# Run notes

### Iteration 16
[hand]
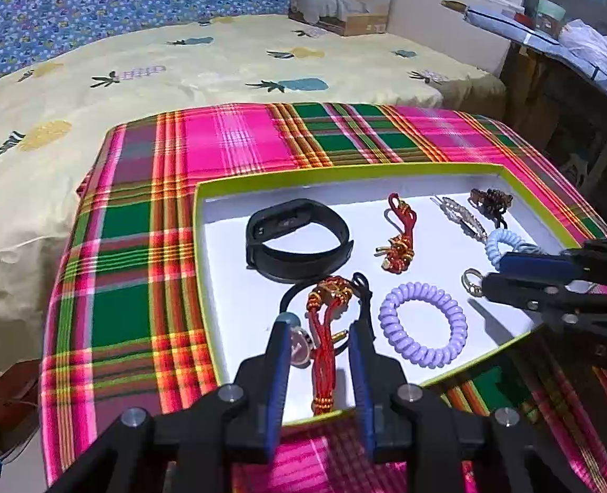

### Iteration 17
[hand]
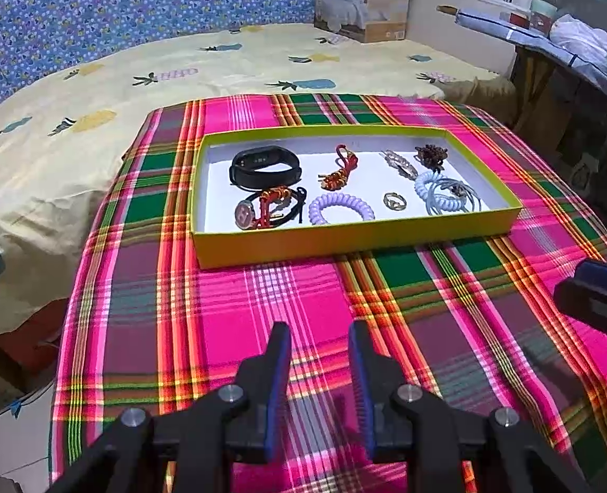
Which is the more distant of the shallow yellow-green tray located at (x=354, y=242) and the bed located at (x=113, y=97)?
The bed
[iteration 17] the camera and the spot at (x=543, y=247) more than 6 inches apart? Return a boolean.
True
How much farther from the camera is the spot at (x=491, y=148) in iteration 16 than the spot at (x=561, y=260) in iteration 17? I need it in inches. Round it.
4 inches
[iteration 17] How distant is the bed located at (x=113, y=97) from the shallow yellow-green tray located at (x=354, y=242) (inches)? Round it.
32 inches
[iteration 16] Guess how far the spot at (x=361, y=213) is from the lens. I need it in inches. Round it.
9 inches
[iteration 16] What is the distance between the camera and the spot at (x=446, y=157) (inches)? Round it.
13 inches
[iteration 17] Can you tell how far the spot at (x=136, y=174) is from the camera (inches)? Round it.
12 inches
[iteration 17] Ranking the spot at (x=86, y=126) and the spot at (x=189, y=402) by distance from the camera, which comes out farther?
The spot at (x=86, y=126)
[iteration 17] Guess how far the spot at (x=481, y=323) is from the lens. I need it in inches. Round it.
8 inches
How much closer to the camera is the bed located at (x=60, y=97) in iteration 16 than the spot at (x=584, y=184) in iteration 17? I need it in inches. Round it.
17 inches
